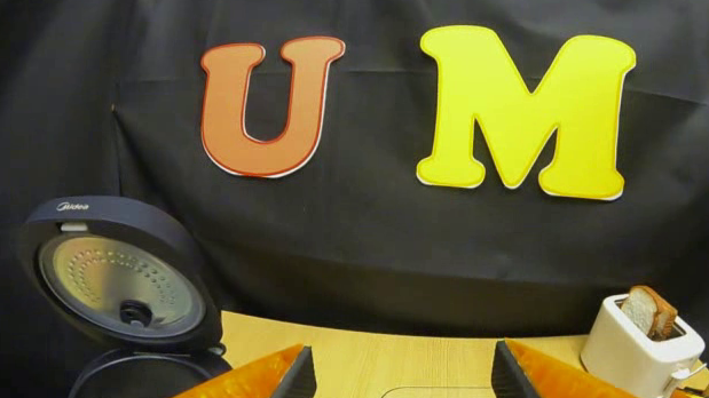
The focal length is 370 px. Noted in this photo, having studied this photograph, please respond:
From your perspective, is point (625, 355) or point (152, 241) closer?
point (152, 241)

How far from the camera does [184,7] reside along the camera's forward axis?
659mm

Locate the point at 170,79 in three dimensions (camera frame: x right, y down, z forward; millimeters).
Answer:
(-411, -288, 678)

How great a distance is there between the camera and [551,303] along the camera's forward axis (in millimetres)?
536

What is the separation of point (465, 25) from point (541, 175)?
0.280 meters

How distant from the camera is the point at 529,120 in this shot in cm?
45.9

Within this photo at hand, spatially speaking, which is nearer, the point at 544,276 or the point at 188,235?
the point at 188,235

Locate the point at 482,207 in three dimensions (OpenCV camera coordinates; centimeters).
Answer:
(19.4, 1.5, 52.4)

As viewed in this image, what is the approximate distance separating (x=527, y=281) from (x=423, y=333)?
23.8 cm

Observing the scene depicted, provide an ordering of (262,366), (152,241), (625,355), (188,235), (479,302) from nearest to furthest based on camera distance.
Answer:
1. (262,366)
2. (152,241)
3. (188,235)
4. (625,355)
5. (479,302)

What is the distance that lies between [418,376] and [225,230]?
46.5cm

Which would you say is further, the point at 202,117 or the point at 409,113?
the point at 202,117

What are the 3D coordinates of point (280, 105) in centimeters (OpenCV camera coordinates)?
(-13.6, -18.6, 61.7)

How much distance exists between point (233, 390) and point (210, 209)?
629 mm

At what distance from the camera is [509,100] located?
46.4 cm

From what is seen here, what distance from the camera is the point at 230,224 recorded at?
671 mm

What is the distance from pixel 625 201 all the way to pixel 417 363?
0.459m

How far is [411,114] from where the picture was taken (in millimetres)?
538

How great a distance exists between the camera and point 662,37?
0.345 metres

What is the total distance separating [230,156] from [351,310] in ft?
1.317

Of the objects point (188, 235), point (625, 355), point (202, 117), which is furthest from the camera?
point (202, 117)

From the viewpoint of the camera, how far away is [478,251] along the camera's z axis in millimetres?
541

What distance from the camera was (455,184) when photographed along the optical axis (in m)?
0.531
